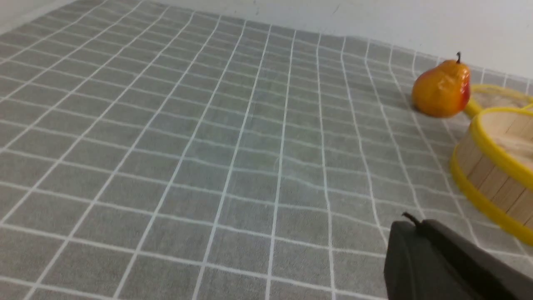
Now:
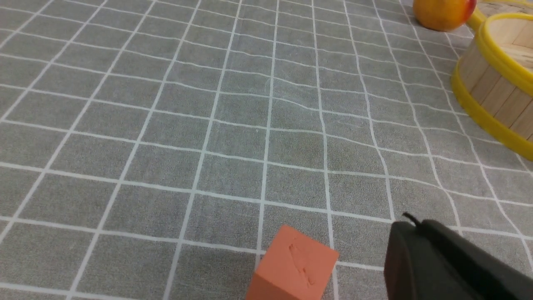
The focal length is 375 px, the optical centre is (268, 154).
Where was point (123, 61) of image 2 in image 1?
[146, 138]
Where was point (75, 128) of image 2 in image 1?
[99, 199]
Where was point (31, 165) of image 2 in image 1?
[56, 232]
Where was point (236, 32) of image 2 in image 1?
[250, 114]
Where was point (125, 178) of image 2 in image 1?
[142, 249]
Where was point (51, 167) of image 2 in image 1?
[74, 235]
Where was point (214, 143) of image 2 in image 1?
[225, 216]
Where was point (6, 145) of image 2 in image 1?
[34, 213]
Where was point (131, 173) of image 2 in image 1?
[147, 244]
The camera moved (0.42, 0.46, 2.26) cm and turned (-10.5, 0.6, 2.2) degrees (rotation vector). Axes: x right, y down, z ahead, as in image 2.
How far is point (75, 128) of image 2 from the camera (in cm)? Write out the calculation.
Match in image 1: (99, 199)
Lens distortion: small
With the camera's turn undone = (99, 199) rotated by (10.5, -0.6, -2.2) degrees = (96, 137)
Disparity in x = 96 − 75 = 21 px
Pixels from centre = 96 − 268 = -172 px
Depth = (focal length × move right − pixels from centre × move ahead) / disparity = (375 × 0.42 − (-172) × 2.26) / 21 = (157.5 − (-388.72)) / 21 = 546.22 / 21 = 26.0 cm
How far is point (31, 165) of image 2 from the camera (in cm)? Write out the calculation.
Match in image 1: (56, 232)
Lens distortion: small
With the camera's turn undone = (56, 232) rotated by (10.5, -0.6, -2.2) degrees = (57, 170)
Disparity in x = 57 − 31 = 26 px
Pixels from centre = 57 − 268 = -211 px
Depth = (focal length × move right − pixels from centre × move ahead) / disparity = (375 × 0.42 − (-211) × 2.26) / 26 = (157.5 − (-476.86)) / 26 = 634.36 / 26 = 24.4 cm
